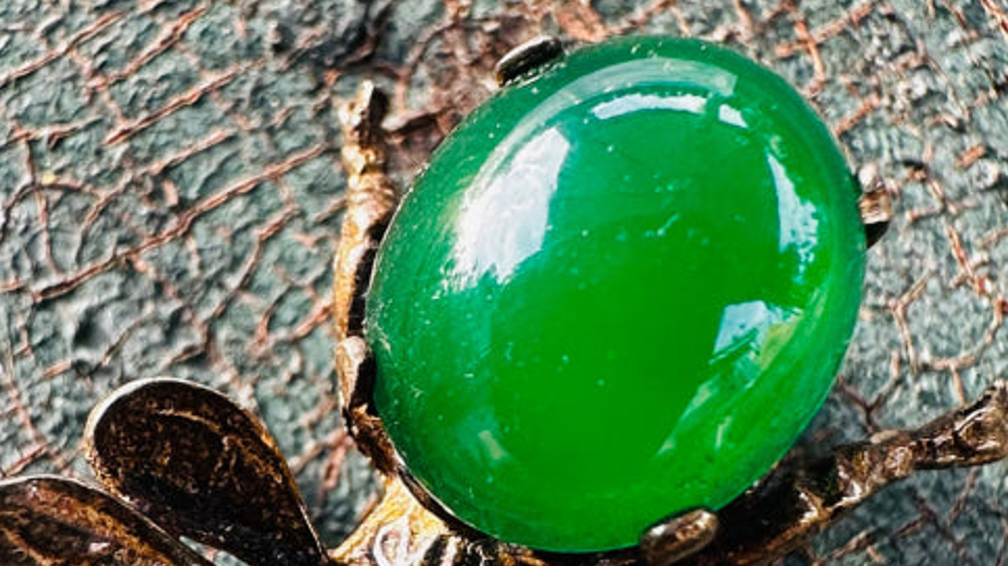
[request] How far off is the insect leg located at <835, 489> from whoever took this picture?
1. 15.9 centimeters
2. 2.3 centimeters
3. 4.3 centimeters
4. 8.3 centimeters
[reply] 4
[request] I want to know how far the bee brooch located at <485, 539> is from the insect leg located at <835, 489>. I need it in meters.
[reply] 0.011 meters.
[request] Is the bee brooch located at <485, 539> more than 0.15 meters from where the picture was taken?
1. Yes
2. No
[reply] 2
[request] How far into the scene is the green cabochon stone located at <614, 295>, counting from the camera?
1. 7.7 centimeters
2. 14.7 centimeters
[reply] 1
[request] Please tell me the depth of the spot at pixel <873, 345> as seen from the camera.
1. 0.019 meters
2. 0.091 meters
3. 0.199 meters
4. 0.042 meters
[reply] 2
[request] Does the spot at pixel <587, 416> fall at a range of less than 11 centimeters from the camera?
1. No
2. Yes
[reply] 2
